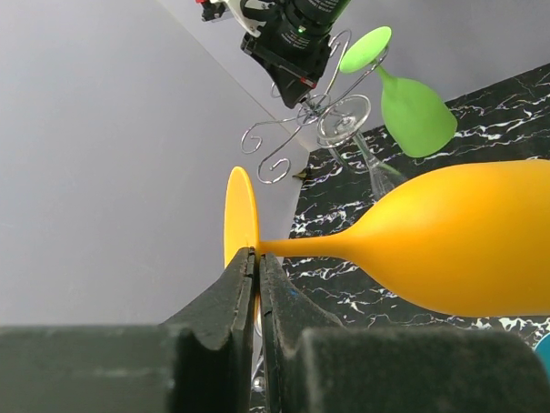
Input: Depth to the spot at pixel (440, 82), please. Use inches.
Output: approx. 32.2 inches
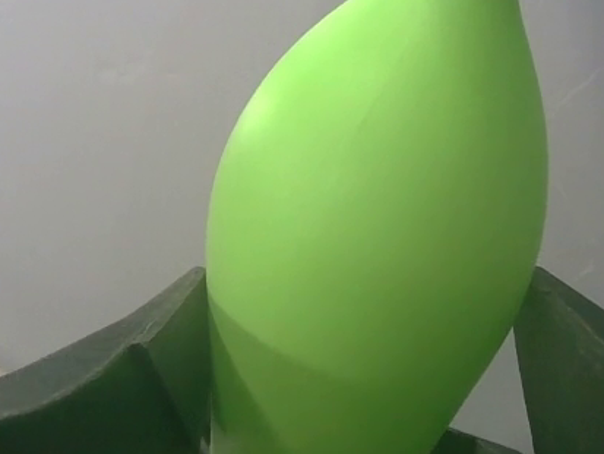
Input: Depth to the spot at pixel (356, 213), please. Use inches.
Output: approx. 3.9 inches
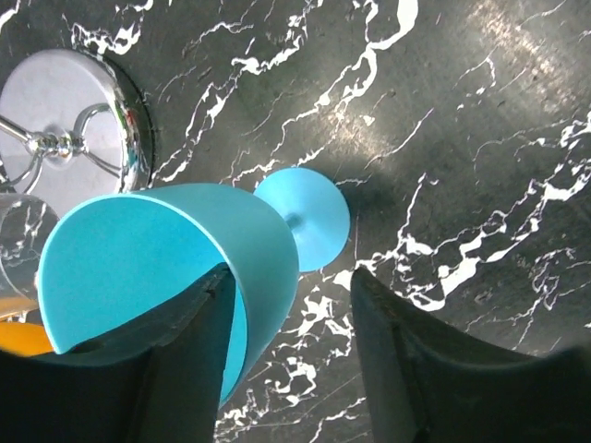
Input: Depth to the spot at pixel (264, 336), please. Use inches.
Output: approx. 5.5 inches
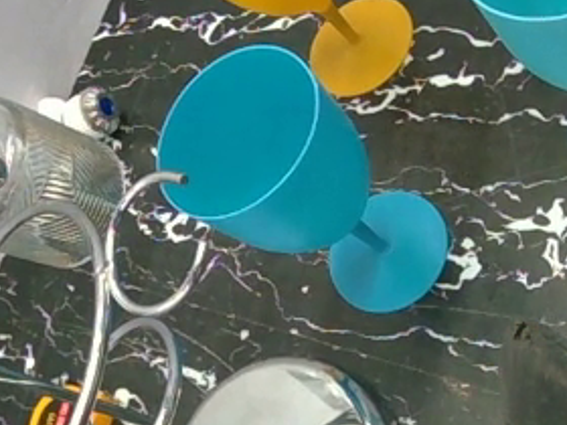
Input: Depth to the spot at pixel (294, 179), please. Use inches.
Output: approx. 14.3 inches
